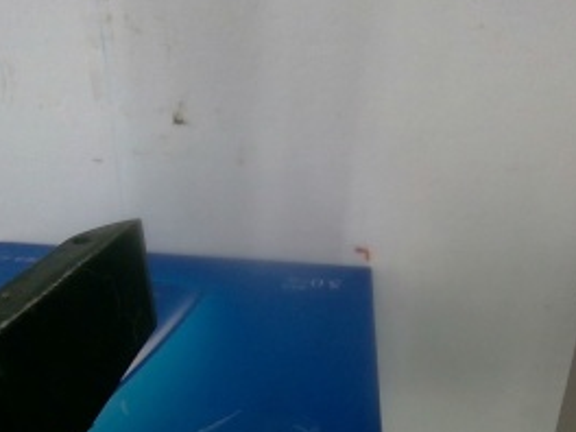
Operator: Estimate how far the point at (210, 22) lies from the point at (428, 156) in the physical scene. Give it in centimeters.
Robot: Approximately 14.3 centimeters.
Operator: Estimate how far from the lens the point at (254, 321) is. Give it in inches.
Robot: The depth is 9.1 inches.
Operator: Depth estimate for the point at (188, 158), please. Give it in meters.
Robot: I'd say 0.291 meters.
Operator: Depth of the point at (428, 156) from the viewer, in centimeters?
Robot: The camera is 27.0 centimeters from the point at (428, 156).
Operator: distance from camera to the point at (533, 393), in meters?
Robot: Roughly 0.310 meters from the viewpoint.
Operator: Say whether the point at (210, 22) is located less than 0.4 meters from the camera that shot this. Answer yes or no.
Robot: yes
